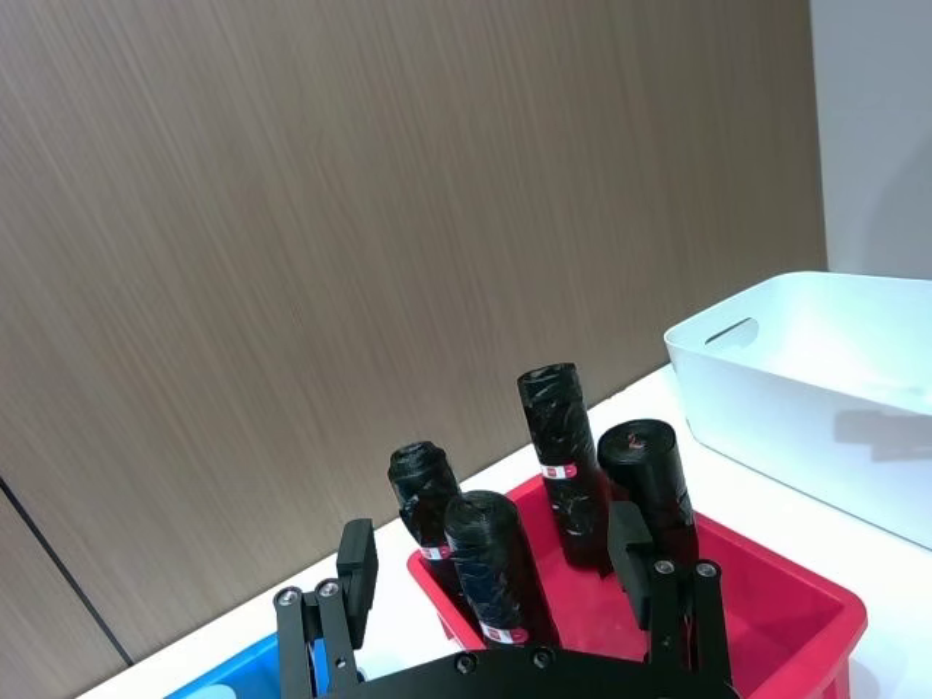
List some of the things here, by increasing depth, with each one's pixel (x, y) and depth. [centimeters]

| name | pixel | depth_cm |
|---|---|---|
| black plastic bag roll | [492, 557] | 29.3 |
| black plastic bag roll | [641, 457] | 30.8 |
| red plastic bin | [792, 631] | 33.4 |
| black plastic bag roll | [421, 478] | 37.7 |
| black plastic bag roll | [555, 409] | 42.2 |
| white plastic bin | [877, 377] | 56.4 |

